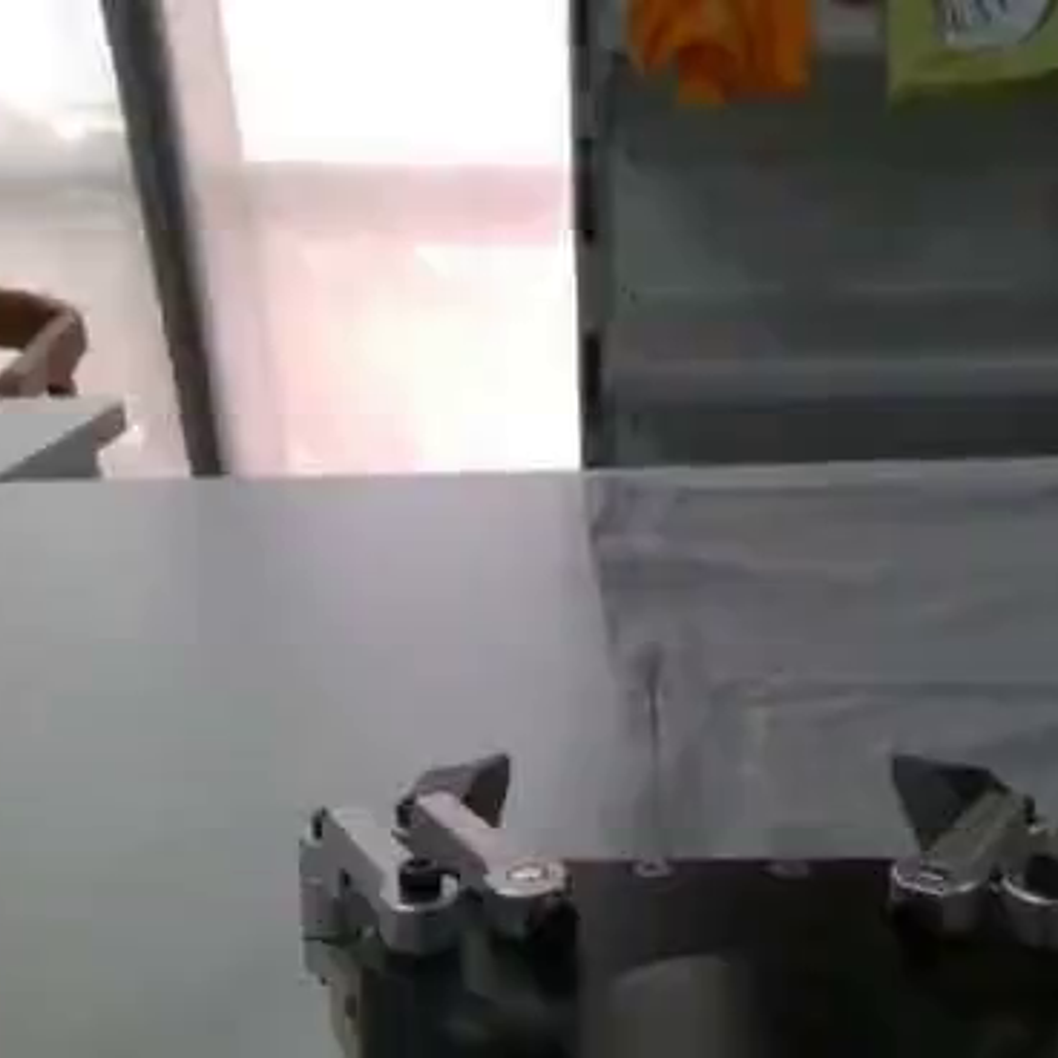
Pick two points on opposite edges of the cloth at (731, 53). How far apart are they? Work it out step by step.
Actual size ≈ 18.0 cm
Edge pixels: (631, 53), (809, 53)
Size in the image = 809 - 631 = 178 px
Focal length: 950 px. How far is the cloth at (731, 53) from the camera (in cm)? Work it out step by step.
Depth = focal length · actual size / size in the image = 950 · 18.0 / 178 = 96.1 cm
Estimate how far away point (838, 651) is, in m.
0.367
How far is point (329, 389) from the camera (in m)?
1.674
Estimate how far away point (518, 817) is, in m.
0.279
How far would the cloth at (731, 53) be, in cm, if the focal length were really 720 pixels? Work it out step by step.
Depth = focal length · actual size / size in the image = 720 · 18.0 / 178 = 72.8 cm
